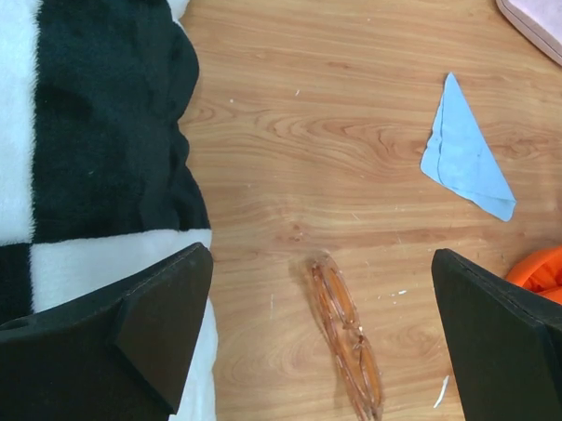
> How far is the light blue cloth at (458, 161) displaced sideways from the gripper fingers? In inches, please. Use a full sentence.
In the left-right direction, the light blue cloth is displaced from the claw by 5.8 inches to the right.
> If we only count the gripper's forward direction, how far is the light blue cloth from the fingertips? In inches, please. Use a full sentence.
The light blue cloth lies ahead of the gripper tips, along the gripper axis, by 9.5 inches.
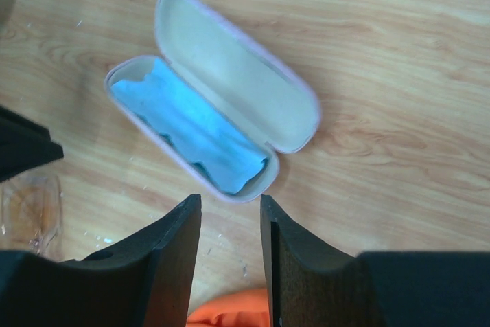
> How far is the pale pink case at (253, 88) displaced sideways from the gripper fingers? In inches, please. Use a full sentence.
In the left-right direction, the pale pink case is displaced from the claw by 0.6 inches to the right.
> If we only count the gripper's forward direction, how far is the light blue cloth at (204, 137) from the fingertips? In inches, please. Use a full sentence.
The light blue cloth at (204, 137) lies ahead of the gripper tips, along the gripper axis, by 3.6 inches.
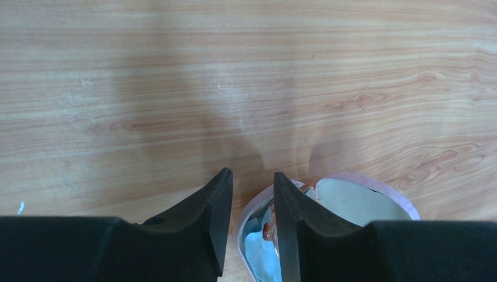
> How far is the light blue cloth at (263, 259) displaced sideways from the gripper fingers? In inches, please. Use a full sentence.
In the left-right direction, the light blue cloth is displaced from the claw by 0.3 inches to the right.
